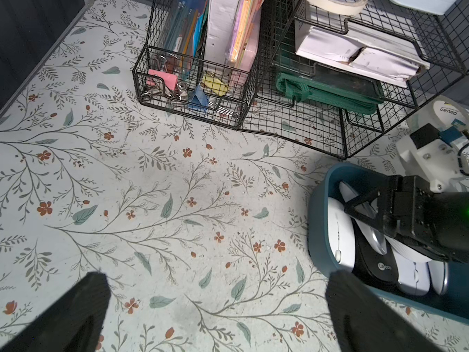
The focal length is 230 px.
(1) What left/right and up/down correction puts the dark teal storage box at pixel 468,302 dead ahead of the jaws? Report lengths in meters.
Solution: 0.353 to the right / 0.234 down
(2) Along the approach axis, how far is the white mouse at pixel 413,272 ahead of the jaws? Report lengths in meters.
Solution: 0.166
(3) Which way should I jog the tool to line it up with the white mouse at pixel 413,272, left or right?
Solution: right
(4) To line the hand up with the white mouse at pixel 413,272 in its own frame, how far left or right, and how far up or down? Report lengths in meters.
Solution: 0.291 to the right / 0.216 down
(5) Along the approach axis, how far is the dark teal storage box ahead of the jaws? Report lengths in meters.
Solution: 0.136
